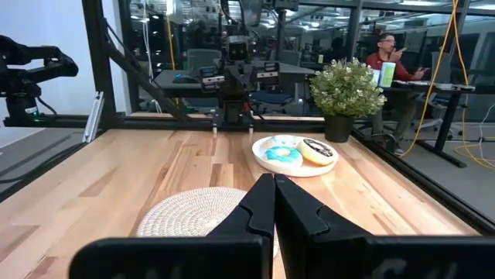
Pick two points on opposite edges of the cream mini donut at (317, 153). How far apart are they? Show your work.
Real size ≈ 8.0 cm
Opposite edges: (299, 143), (332, 160)
Apparent size = √((332 − 299)² + (160 − 143)²) = 37 px
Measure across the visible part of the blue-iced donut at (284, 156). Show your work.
Real size ≈ 7.5 cm
Opposite edges: (265, 156), (302, 156)
Apparent size = 302 − 265 = 37 px
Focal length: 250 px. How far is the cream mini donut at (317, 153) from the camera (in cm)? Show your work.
Distance = focal length × real size / apparent size = 250 × 8.0 / 37 = 54.1 cm
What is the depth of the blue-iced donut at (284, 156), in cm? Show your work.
Distance = focal length × real size / apparent size = 250 × 7.5 / 37 = 50.7 cm
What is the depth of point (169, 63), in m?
3.40
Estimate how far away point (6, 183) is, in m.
0.42
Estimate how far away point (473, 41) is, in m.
3.26
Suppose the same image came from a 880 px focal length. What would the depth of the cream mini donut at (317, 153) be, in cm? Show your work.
Distance = focal length × real size / apparent size = 880 × 8.0 / 37 = 190.3 cm
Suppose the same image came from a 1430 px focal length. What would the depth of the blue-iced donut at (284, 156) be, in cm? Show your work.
Distance = focal length × real size / apparent size = 1430 × 7.5 / 37 = 289.9 cm
